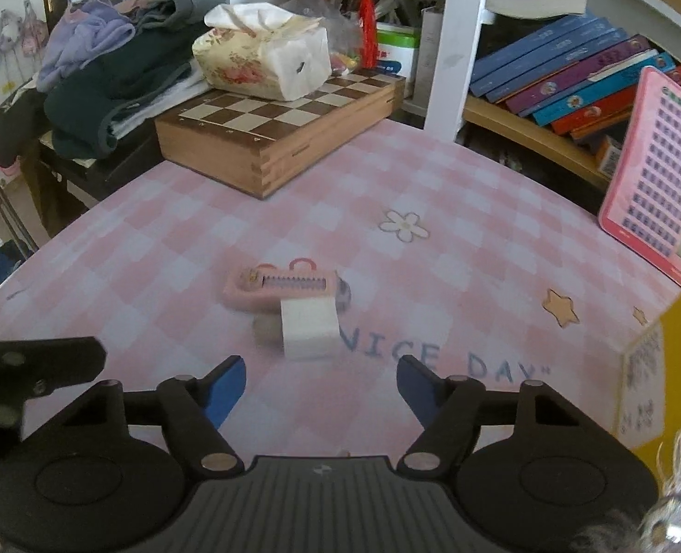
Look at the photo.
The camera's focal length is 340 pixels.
what depth is the pink checked counter at (156, 259) at
[cm] Round it. Just the number. 22
So how far away from us is the spot at (369, 438) in this picture in cm? Round it. Just the number. 16
I'm checking: the wooden chessboard box at (281, 129) further than 37 cm from the camera? no
From where this photo was taken, how far away is the white charger plug at (309, 330) in cm? Round it. Just the number. 17
What's the depth of the spot at (483, 57) in this frame in cm? Round it. Just the number. 37
Could you estimate how far the pink case at (281, 286) is from the camera in cm? Round it. Just the number. 20
